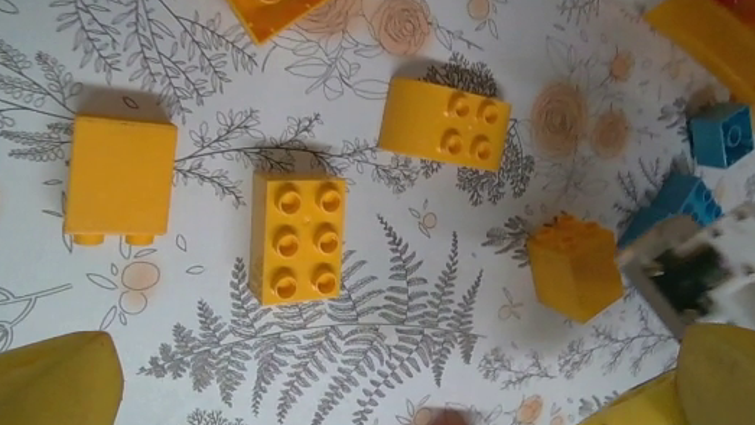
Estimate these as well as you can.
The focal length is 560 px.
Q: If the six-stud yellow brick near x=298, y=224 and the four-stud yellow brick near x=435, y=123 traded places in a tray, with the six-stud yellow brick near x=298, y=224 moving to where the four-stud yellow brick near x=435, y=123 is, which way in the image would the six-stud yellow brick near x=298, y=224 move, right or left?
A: right
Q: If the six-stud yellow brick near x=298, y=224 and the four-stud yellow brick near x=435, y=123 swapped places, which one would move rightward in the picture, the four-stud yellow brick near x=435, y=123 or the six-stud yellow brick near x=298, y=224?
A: the six-stud yellow brick
